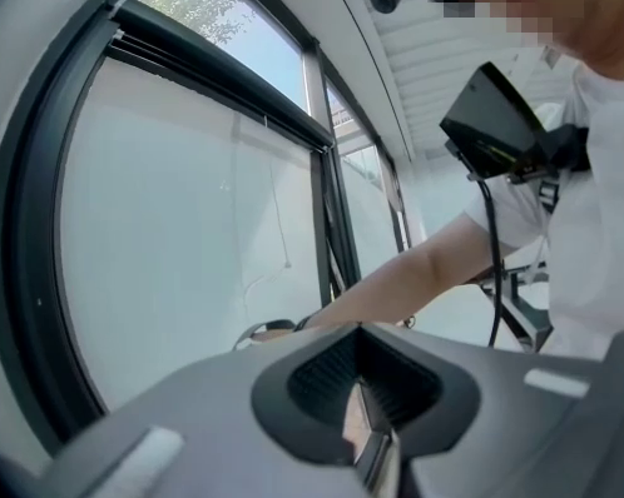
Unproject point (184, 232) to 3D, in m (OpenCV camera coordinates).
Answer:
(-0.284, -0.032, 0.394)

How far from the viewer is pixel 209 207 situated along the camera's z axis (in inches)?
17.29

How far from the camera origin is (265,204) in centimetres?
56.2

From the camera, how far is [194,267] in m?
0.408

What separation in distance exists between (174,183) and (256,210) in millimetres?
225

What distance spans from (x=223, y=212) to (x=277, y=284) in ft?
0.844

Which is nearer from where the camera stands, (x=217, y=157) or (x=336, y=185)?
(x=217, y=157)

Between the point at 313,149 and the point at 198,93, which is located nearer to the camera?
the point at 198,93

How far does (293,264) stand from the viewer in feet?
2.080

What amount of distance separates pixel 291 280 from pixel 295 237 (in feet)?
0.484

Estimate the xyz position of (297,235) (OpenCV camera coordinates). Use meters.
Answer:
(-0.050, -0.045, 0.658)

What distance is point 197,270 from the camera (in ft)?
1.347

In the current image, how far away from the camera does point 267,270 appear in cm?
55.4

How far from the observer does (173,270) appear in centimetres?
37.1

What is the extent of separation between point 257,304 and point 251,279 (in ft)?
0.234

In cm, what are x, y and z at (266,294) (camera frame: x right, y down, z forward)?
(-13.2, 13.1, 54.3)

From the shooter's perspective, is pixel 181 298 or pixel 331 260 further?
pixel 331 260

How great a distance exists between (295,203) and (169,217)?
1.299 ft

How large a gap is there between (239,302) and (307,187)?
1.560 ft

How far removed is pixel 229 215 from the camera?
1.574 feet

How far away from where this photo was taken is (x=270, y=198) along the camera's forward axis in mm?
578
